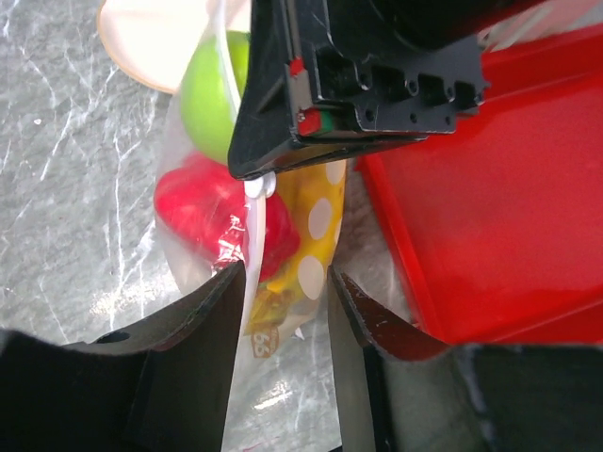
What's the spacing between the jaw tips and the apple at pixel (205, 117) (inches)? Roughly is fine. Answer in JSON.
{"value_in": 4}
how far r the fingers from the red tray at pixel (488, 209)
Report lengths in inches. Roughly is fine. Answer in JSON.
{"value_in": 13}
